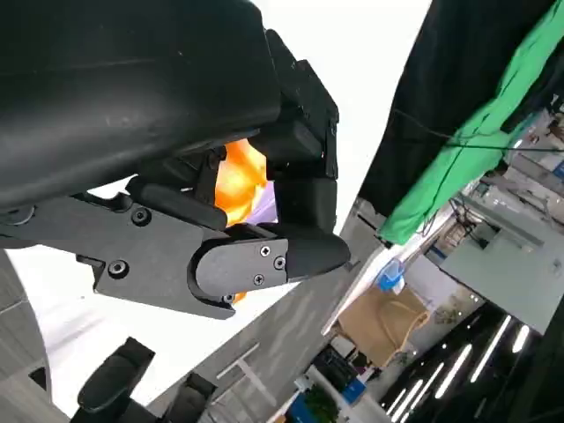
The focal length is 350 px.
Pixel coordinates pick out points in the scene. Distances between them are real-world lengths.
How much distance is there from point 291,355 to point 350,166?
12.901 ft

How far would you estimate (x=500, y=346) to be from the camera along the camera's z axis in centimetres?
470.0

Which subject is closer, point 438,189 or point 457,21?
point 457,21

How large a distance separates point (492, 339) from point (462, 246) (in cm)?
437.1

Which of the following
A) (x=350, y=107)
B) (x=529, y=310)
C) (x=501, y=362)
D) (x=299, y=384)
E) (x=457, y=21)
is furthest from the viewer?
(x=299, y=384)

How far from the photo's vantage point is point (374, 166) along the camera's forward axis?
0.873m

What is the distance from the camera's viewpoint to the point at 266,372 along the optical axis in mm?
3862

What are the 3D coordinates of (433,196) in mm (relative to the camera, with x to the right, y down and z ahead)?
(353, -39, 837)

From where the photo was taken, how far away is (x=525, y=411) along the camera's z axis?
3507 millimetres

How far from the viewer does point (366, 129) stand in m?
0.554

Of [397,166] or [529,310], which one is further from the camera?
[529,310]

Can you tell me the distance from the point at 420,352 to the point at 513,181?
3381 millimetres

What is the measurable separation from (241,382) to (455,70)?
12.014 ft

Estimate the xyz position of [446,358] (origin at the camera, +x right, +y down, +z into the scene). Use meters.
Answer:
(2.425, 2.220, 5.231)

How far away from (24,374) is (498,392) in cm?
488.6

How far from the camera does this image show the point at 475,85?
0.642 meters

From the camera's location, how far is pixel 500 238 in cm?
129.7

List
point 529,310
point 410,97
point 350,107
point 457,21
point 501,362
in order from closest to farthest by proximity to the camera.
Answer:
point 350,107
point 457,21
point 410,97
point 529,310
point 501,362

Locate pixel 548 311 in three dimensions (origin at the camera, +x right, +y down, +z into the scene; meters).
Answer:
(0.826, 0.313, 1.082)

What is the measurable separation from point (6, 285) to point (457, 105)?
1.334 m

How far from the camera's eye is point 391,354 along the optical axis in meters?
1.257

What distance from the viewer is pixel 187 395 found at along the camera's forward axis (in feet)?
0.857

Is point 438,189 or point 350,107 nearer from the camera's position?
point 350,107
